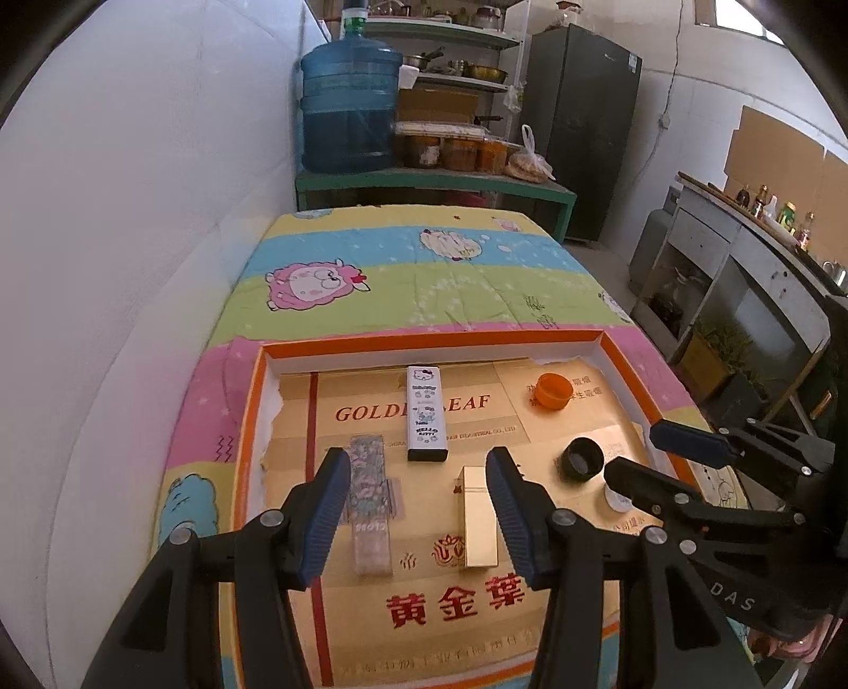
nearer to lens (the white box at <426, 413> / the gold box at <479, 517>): the gold box
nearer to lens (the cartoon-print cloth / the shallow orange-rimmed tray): the shallow orange-rimmed tray
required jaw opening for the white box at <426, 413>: 2.5 centimetres
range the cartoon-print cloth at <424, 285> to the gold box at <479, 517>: 26.1 centimetres
